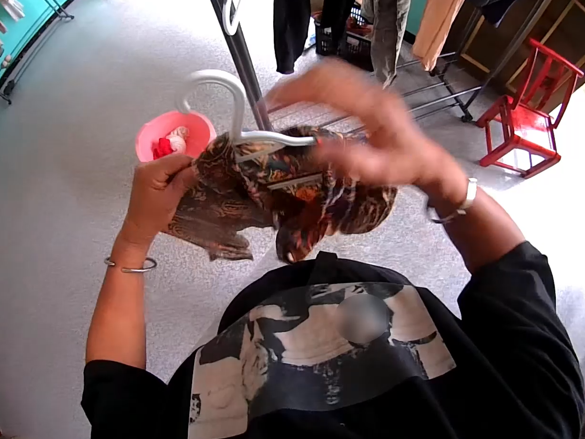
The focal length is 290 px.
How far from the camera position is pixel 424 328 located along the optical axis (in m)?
0.216

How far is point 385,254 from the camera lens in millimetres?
1401

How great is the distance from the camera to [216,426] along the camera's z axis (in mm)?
184

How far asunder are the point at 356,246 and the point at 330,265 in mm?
1054

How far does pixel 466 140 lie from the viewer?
1.462m

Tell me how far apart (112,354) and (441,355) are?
35.1 cm

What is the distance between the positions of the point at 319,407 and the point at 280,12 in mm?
725

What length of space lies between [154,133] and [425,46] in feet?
3.925

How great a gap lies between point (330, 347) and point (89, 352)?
296mm

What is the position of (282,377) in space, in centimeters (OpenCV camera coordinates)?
(-0.7, 12.0, 20.1)

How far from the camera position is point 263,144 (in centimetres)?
31.5

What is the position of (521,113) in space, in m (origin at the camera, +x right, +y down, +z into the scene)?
(1.197, -0.555, 1.099)

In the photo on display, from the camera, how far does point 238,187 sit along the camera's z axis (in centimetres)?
33.9

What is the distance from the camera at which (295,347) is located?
23.8 cm

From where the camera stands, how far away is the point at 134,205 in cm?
28.8

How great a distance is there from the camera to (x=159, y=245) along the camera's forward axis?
57.71 inches

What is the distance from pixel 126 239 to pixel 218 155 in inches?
5.62

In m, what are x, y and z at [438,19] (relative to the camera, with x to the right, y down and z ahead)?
(0.482, -0.652, 0.703)
